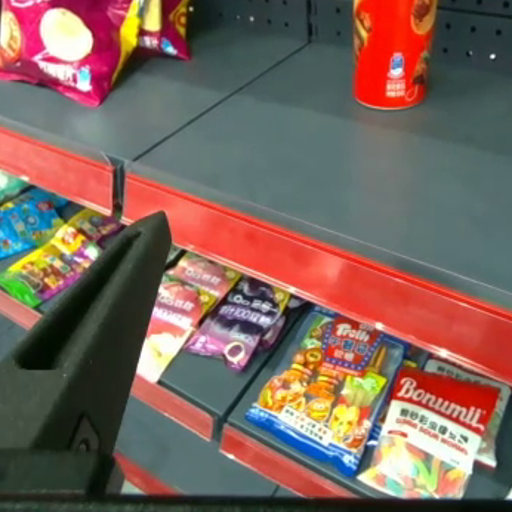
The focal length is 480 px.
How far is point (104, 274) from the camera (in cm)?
9.8
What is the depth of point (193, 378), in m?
0.724
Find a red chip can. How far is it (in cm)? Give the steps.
Location: (394, 2)
Endpoints: (354, 44), (429, 44)
Apparent span = 429 - 354 = 75 px
Actual span ≈ 6.2 cm
Distance = focal length * actual span / apparent span = 480 * 6.2 / 75 = 39.7 cm
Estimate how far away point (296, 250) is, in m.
0.313
